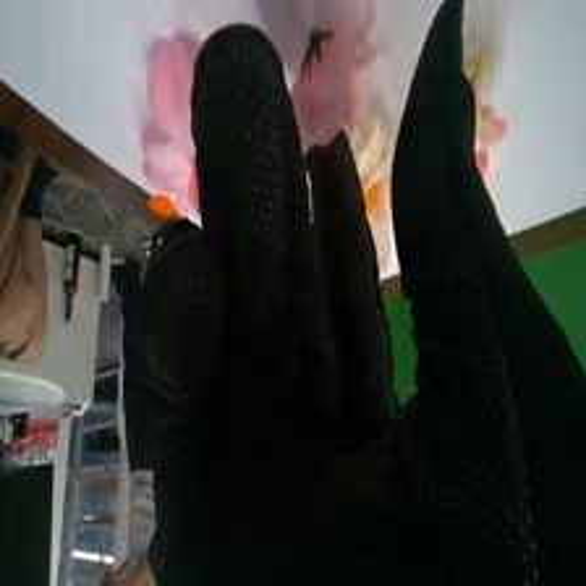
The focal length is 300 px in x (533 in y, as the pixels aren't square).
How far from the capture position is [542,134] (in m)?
0.187

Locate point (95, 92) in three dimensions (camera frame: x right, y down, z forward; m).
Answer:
(-0.100, -0.055, 0.146)

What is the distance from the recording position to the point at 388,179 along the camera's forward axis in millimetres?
178

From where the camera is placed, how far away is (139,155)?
0.176 m

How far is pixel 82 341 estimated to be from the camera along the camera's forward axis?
73.13 inches

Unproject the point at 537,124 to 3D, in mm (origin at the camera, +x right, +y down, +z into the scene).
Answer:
(148, -58, 180)

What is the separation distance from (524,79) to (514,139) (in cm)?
3.7

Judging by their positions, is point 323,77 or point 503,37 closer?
point 323,77

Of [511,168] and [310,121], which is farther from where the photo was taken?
[511,168]

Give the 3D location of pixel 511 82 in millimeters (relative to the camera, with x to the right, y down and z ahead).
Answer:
(116, -63, 158)

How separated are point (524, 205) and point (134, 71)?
0.288 m

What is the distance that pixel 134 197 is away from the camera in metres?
0.201

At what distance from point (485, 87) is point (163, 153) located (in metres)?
0.176

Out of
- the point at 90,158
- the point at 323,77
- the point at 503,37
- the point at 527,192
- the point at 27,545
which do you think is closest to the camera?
the point at 323,77

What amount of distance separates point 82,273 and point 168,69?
214.7 centimetres

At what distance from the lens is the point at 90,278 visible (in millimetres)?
1899

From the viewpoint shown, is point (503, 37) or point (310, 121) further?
point (503, 37)

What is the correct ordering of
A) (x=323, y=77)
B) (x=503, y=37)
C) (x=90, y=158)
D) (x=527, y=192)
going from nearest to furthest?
(x=323, y=77)
(x=503, y=37)
(x=90, y=158)
(x=527, y=192)

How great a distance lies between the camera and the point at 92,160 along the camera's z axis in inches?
6.91

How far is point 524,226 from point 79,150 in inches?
13.75

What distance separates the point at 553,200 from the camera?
241 millimetres

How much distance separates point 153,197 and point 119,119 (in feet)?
0.160

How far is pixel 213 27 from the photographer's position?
12.8 centimetres
